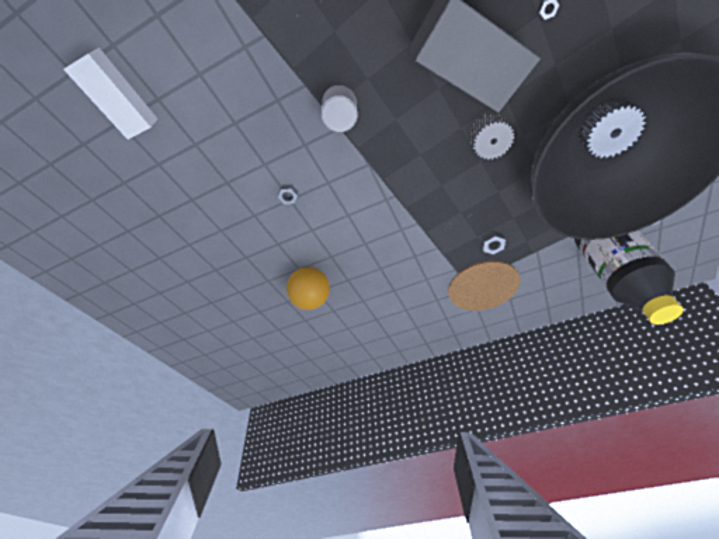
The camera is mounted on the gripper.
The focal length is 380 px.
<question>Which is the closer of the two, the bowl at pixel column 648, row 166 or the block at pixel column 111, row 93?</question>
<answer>Should be the block.</answer>
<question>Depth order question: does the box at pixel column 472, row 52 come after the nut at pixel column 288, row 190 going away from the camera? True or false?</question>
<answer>False.</answer>
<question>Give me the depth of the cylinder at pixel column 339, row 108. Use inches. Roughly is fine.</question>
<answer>It's 13 inches away.</answer>
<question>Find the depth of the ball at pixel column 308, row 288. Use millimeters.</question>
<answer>About 472 millimeters from the camera.</answer>
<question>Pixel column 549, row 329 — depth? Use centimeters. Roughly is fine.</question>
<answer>67 centimeters, roughly.</answer>
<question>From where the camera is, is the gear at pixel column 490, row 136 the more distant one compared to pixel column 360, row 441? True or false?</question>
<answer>False.</answer>
